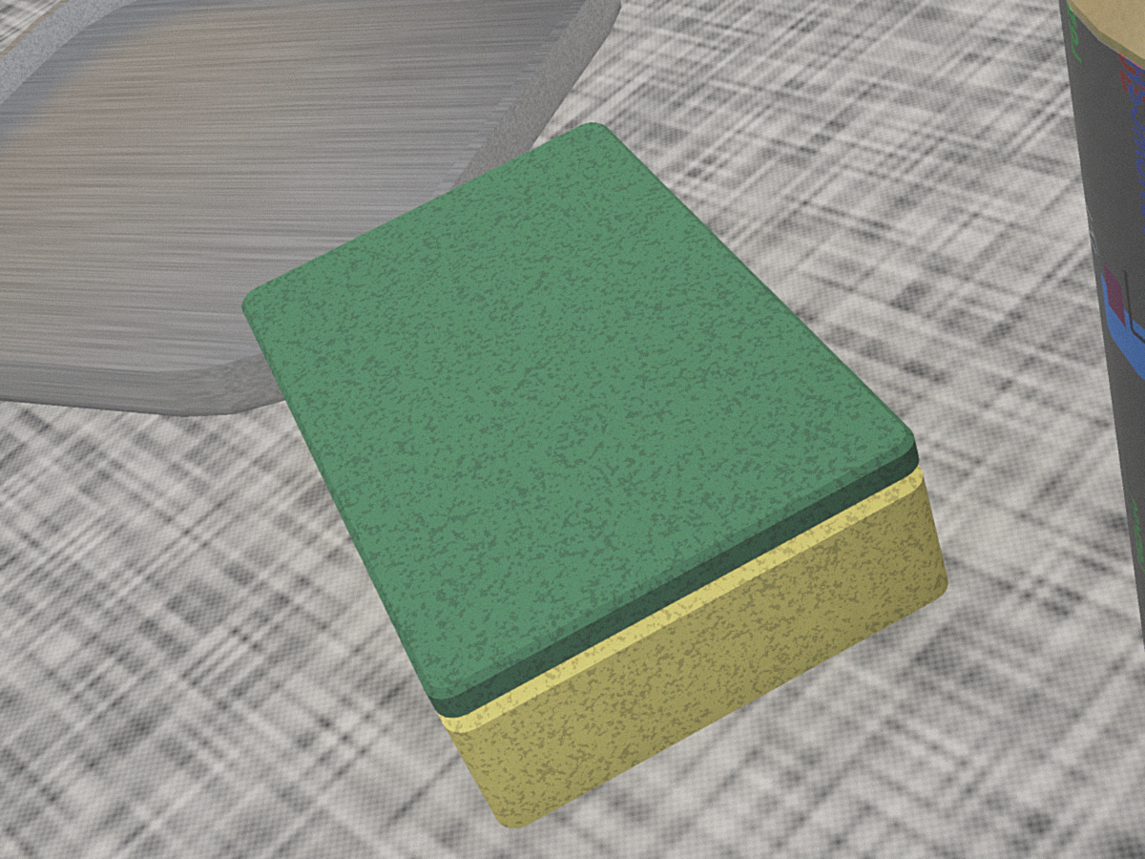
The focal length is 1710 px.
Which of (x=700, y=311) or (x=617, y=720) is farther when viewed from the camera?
(x=700, y=311)

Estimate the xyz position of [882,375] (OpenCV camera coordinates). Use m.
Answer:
(0.052, -0.009, 0.285)

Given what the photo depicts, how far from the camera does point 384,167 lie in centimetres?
38.0

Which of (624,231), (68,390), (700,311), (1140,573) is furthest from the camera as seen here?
(68,390)

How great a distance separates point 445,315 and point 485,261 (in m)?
0.014

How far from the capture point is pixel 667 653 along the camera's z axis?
0.751 ft

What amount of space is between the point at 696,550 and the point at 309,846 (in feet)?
0.245

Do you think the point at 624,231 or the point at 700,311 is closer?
the point at 700,311

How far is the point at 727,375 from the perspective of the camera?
24.7 cm

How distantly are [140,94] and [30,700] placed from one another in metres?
0.206

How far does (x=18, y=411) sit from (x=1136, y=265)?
0.258m

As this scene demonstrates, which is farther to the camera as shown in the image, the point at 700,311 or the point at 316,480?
the point at 316,480

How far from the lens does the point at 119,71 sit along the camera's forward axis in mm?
462

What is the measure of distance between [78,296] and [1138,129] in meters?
0.279

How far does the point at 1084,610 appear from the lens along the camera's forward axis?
23.8cm

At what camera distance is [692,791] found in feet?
0.771

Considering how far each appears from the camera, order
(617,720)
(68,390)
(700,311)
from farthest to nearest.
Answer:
(68,390)
(700,311)
(617,720)

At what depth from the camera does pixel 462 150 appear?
376mm

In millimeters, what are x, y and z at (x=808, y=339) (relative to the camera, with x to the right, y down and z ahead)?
(34, -13, 248)

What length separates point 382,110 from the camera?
15.76 inches

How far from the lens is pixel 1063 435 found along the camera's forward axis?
26.3 cm

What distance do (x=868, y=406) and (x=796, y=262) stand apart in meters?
0.086

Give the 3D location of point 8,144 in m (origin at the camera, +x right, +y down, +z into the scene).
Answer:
(-0.148, -0.075, 0.449)
